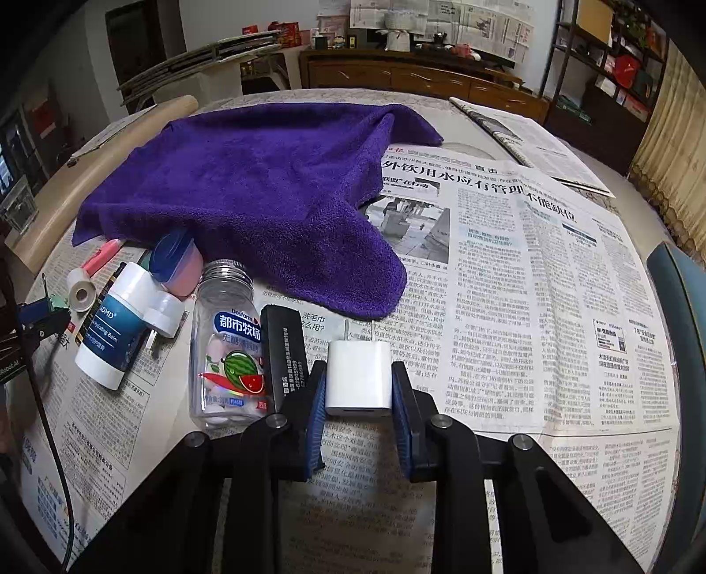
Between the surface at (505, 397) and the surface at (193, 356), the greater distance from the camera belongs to the surface at (505, 397).
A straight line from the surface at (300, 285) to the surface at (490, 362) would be 11.2 cm long.
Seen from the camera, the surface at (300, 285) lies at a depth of 14.8 cm.
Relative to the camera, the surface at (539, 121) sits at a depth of 132.4 cm.
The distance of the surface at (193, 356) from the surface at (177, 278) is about 6.3 cm.
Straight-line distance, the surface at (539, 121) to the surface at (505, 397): 221.0 cm.
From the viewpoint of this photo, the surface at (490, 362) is 13.1 cm away.
